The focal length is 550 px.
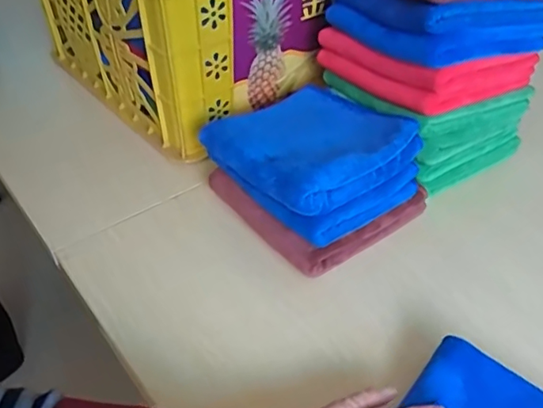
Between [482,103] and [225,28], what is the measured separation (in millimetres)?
288

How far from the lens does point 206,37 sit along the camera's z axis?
0.59 meters

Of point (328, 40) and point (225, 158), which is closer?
point (225, 158)

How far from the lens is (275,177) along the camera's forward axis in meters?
0.50

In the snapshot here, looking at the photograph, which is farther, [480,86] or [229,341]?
[480,86]

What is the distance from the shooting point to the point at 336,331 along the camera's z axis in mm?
481

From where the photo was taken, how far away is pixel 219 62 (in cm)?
62.0

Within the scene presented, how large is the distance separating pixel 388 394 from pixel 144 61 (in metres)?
0.45

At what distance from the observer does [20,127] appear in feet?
2.50

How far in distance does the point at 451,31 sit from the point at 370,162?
14.2 centimetres

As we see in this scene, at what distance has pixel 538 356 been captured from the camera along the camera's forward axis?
0.46 meters

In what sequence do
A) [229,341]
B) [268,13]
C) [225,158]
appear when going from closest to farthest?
1. [229,341]
2. [225,158]
3. [268,13]

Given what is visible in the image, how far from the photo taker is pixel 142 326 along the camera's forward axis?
0.52m

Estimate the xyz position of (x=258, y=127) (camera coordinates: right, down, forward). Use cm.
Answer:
(-1.4, -8.0, 57.8)

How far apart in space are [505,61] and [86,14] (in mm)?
514

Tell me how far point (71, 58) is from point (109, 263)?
0.42 metres

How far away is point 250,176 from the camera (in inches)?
20.51

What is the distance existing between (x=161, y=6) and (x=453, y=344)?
1.350 ft

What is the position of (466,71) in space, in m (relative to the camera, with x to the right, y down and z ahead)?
(0.189, -0.128, 0.531)

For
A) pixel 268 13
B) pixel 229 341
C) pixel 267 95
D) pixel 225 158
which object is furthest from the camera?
pixel 267 95

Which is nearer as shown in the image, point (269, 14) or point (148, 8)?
point (148, 8)

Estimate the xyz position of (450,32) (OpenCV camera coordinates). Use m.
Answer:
(0.167, -0.159, 0.508)

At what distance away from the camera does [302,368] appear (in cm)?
47.1
